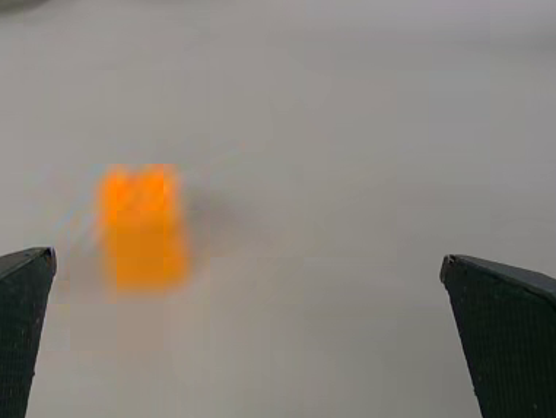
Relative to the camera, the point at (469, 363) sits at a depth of 9.9 centimetres.
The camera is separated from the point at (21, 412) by 7.9 centimetres.
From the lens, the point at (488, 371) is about 9.1 centimetres away.
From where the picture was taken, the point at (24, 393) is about 8.1 centimetres away.
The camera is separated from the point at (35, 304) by 8.9 centimetres.
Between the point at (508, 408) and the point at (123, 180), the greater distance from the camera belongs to the point at (123, 180).
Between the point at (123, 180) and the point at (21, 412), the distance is 17.1 centimetres.
